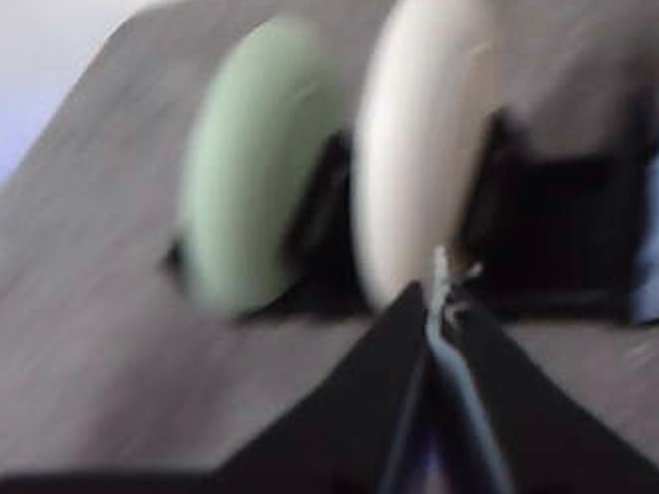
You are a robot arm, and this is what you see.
fingers to the green plate at x=257, y=162 forward along the tool axis (cm): 38
the rack at x=582, y=236 lateral offset from jaws (cm): right 9
the green plate at x=257, y=162 sideways correction (cm): left 11
the rack at x=582, y=236 distance along gripper axis (cm): 37
